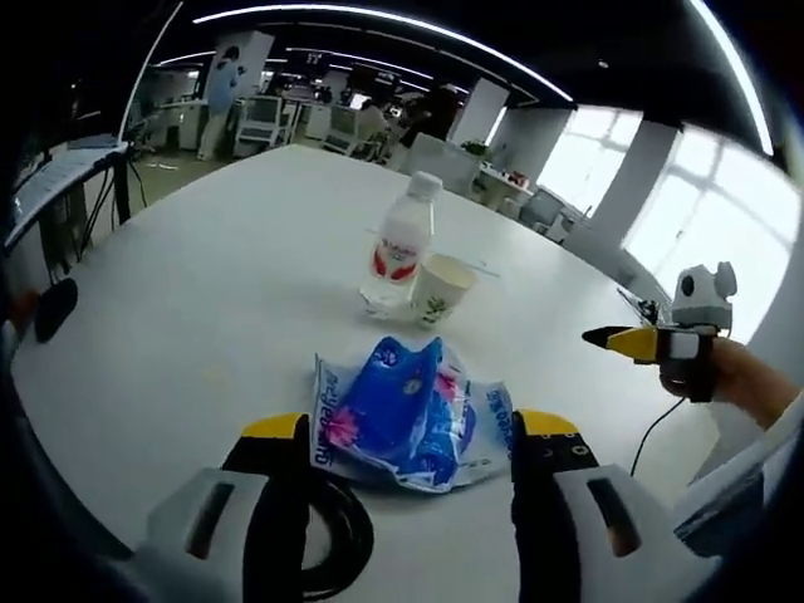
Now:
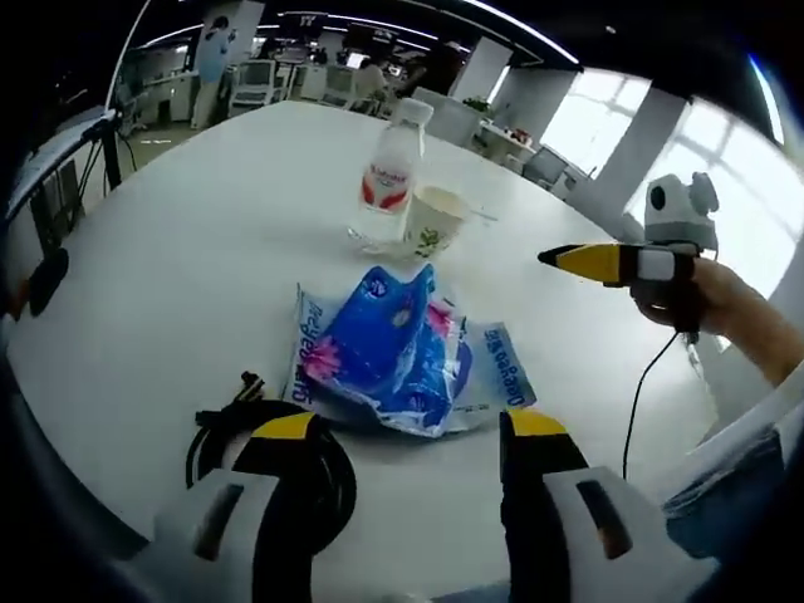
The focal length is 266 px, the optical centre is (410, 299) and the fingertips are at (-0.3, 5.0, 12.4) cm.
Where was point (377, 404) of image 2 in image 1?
[396, 469]
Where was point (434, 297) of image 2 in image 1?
[441, 365]
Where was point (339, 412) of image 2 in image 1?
[358, 473]
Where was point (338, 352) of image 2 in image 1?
[356, 419]
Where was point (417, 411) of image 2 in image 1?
[428, 471]
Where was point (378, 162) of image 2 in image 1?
[390, 236]
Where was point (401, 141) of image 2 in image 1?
[412, 215]
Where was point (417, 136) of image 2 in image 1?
[428, 211]
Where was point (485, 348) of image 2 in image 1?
[487, 408]
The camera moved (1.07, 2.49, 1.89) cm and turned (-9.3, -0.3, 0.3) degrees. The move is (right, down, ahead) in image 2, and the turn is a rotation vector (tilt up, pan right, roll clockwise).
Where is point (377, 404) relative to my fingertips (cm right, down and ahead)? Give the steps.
Same point in image 1: (396, 469)
Lens distortion: significant, but it mostly cancels in the depth
Without the rotation = (396, 469) rotated by (9.3, 0.3, -0.3) degrees = (399, 413)
Disparity in x = 399 - 377 = 22 px
Pixels from centre = 399 - 410 = -11 px
Depth = (focal length · move right - pixels from centre · move ahead) / disparity = (266 · 1.07 - (-11) · 1.89) / 22 = (284.62 - (-20.79)) / 22 = 305.41 / 22 = 13.9 cm
Right of the camera ≈ -1.9 cm
Down from the camera ≈ 5.9 cm
Offset = (right, down, depth) - fingertips = (-1.9, 5.9, 13.9) - (-0.3, 5.0, 12.4) = (-1.6, 0.9, 1.5) cm
Would closing now pinch that exact spot? maybe
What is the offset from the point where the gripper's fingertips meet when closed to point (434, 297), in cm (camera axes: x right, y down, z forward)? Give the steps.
Same point in image 1: (441, 365)
Lens distortion: too large to triangulate
Estimated depth ≈ 25.4 cm
Right of the camera = (x - centre x) · depth / focal length = (434 - 410) · 25.4 / 266 = 2.3 cm
Down from the camera = (y - centre y) · depth / focal length = (297 - 299) · 25.4 / 266 = -0.2 cm
Offset = (right, down, depth) - fingertips = (2.3, -0.2, 25.4) - (-0.3, 5.0, 12.4) = (2.6, -5.2, 13.0) cm
Would closing now pinch that exact spot? no
